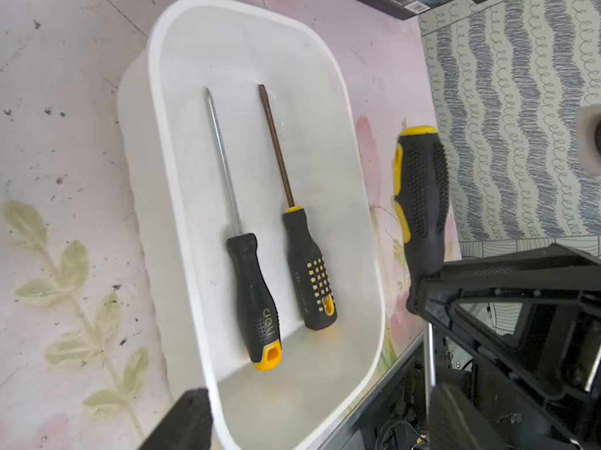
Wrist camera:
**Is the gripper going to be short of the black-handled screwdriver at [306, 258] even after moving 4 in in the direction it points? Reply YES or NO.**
YES

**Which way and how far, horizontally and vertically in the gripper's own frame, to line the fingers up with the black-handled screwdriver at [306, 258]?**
Left by 0.4 in, down by 3.8 in

